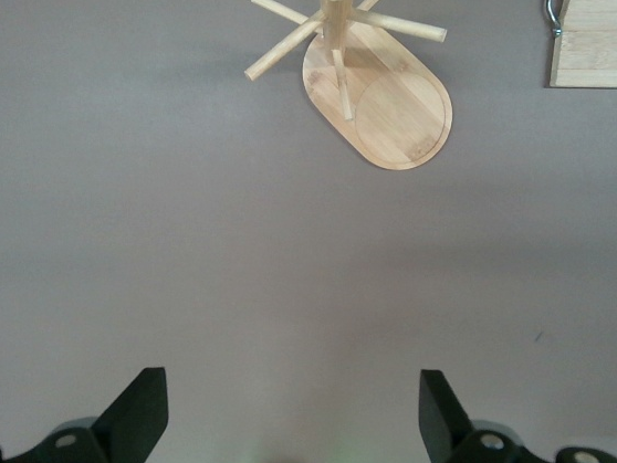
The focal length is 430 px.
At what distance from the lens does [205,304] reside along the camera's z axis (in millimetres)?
647

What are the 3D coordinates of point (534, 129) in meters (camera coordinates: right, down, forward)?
(0.305, -0.138, 0.568)

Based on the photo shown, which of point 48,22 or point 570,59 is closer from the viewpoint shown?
point 570,59

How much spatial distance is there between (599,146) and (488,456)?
613mm

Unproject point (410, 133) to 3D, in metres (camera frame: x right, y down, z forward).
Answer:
(0.136, -0.131, 0.567)

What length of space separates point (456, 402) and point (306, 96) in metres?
0.508

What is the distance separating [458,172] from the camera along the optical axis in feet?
1.923

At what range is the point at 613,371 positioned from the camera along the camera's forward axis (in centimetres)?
64.0

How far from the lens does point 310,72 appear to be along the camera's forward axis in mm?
556

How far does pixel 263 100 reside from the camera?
578 mm

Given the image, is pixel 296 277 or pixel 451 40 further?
pixel 296 277

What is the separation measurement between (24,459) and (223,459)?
68.1 cm

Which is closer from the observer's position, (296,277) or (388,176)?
(388,176)

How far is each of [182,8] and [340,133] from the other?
260mm

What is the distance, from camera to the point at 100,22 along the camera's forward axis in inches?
22.28

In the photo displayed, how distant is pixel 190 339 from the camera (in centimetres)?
66.1

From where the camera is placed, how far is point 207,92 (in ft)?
1.899

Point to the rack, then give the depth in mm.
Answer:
(375, 84), 555 mm
